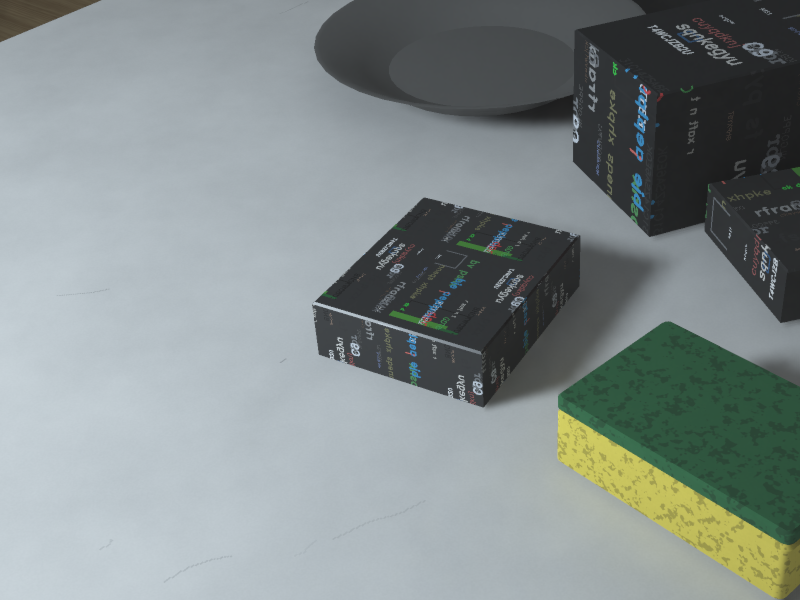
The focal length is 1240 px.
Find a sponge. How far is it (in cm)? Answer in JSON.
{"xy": [695, 449], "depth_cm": 40.9}
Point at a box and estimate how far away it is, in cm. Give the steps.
Location: (449, 299)
Edge pixels: (353, 264), (547, 326)
Size in the image = sqrt((547 - 353)^2 + (326 - 264)^2) = 204 px
Actual size: about 8.4 cm
Depth = focal length * actual size / size in the image = 1240 * 8.4 / 204 = 51.1 cm
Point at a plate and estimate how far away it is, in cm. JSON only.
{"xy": [461, 50], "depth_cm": 73.8}
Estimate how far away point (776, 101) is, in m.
0.550
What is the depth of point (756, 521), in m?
0.384
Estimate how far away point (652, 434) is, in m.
0.416
